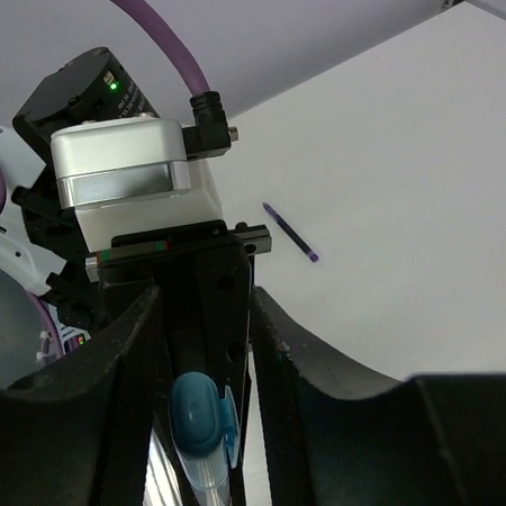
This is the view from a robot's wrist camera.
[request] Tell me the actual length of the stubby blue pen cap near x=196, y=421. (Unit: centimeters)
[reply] around 2.2 centimeters
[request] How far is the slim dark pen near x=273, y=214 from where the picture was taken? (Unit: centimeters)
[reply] around 59.2 centimeters
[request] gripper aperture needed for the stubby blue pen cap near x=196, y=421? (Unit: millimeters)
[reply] around 13 millimeters
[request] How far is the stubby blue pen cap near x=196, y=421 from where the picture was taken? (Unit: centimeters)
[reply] around 11.6 centimeters
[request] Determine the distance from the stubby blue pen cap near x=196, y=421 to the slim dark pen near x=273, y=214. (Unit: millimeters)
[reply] around 491 millimeters
